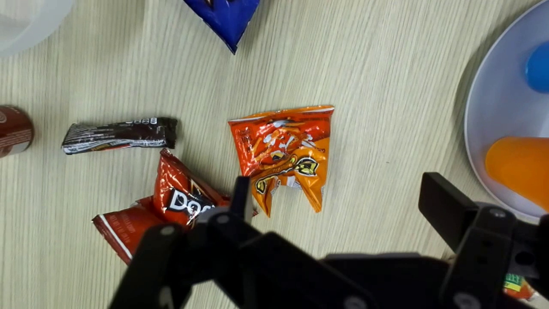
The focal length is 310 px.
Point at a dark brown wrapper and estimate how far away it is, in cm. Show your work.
Position in the image: (120, 135)
Endpoints: (64, 138), (175, 132)
Size in pixels = √((175 − 64)² + (138 − 132)²) = 111 px
Actual size ≈ 11.9 cm
Depth = focal length × actual size / size in pixels = 310 × 11.9 / 111 = 33.2 cm
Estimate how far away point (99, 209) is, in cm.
39.1
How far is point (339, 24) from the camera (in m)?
0.348
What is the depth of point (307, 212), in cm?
39.8
